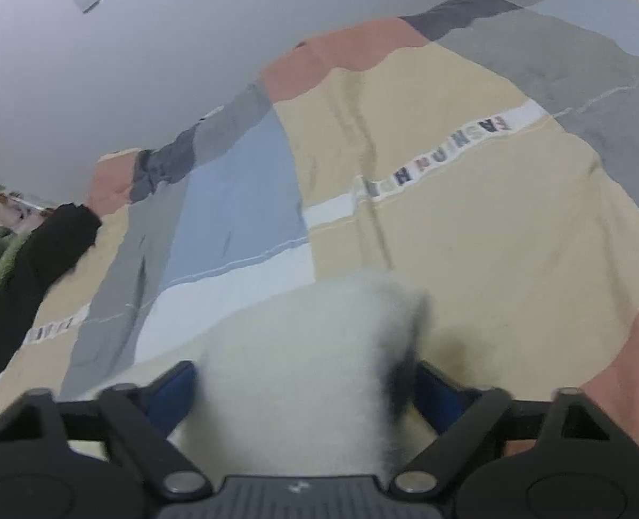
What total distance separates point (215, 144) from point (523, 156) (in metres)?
0.443

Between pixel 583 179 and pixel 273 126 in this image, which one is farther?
pixel 273 126

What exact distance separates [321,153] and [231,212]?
10.7 cm

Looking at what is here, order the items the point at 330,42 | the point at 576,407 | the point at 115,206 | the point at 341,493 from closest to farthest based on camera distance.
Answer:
the point at 341,493, the point at 576,407, the point at 330,42, the point at 115,206

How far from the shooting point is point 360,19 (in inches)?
53.69

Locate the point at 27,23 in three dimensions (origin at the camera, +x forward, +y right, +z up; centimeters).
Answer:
(108.3, -120.3, 101.3)

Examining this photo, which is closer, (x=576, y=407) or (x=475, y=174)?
(x=576, y=407)

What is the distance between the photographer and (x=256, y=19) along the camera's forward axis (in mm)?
1316

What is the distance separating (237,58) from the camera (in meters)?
1.410

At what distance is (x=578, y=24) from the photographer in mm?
337

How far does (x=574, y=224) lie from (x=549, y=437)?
17.6cm

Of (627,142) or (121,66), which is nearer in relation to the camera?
(627,142)

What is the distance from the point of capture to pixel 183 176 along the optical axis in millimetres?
554

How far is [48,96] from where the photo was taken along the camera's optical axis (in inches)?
52.05

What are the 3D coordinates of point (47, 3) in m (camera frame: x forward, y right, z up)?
(1.061, -1.090, 1.066)

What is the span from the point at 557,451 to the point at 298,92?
48.7 centimetres

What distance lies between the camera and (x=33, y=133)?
1407 mm

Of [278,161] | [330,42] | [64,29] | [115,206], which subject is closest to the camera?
[278,161]

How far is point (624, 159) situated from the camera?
0.660 ft

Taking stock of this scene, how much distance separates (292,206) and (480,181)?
0.512 ft

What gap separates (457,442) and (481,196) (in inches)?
8.21

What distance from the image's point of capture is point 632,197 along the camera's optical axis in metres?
0.182

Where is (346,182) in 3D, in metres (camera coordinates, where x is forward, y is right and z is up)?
(0.324, 0.023, 0.064)
